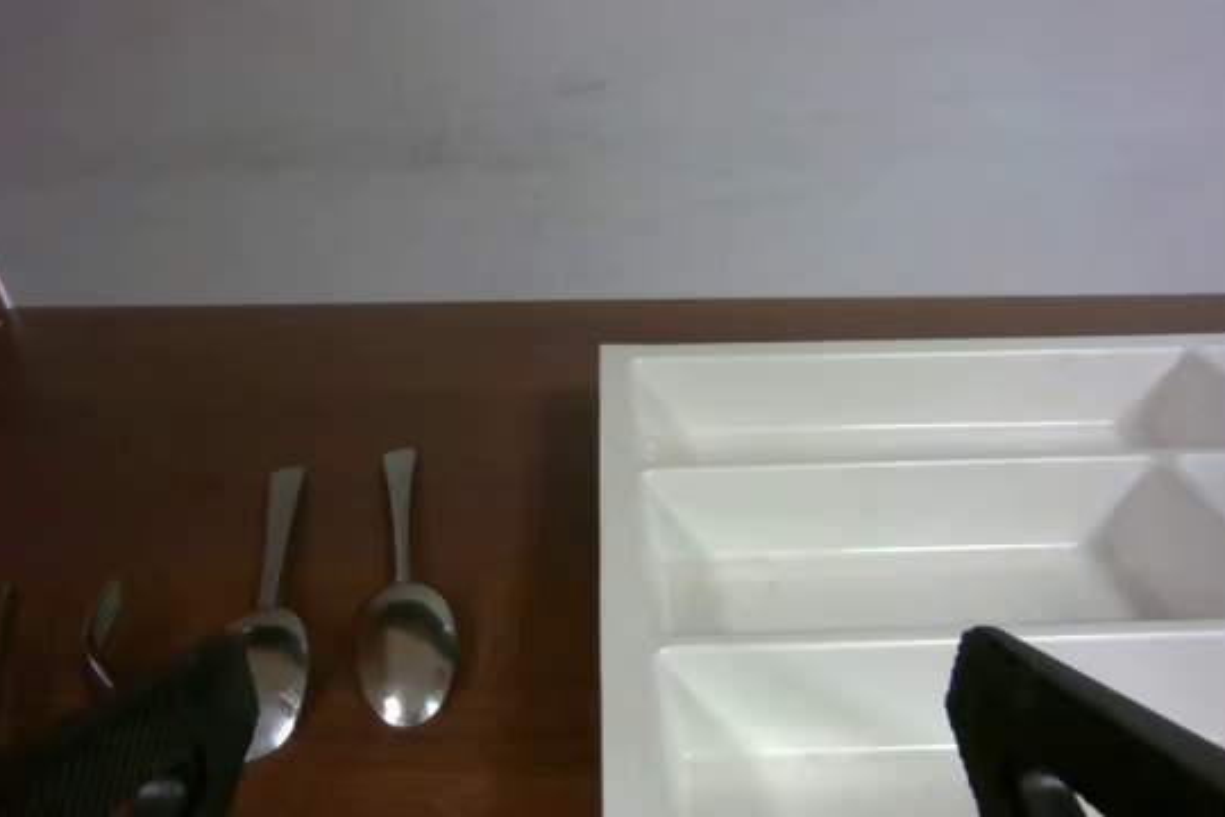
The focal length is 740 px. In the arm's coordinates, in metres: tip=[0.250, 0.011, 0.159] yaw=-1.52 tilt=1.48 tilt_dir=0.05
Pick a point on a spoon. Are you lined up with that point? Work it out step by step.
Spoon: at (407, 627)
Going straight down, the gripper lands: below the picture
Error right in the picture ≈ -0.087 m
Error up in the picture ≈ 0.149 m
Picture right, in the arm's axes = (cos(yaw), sin(yaw)) = (cos(-1.52), sin(-1.52)) = (0.051, -0.999)
Picture up, in the arm's axes = (-sin(yaw), cos(yaw)) = (0.999, 0.051)
Move = error right × picture right + error up × picture up = -0.087 × (0.051, -0.999) + 0.149 × (0.999, 0.051) = (0.144, 0.095) m
New position = tip + move = (0.250, 0.011) + (0.144, 0.095) = (0.394, 0.106) m
Length of the move = √(0.144² + 0.095²) = 0.173 m
Lined up (within 0.02 m)? 0.173 ≥ 0.02, so no
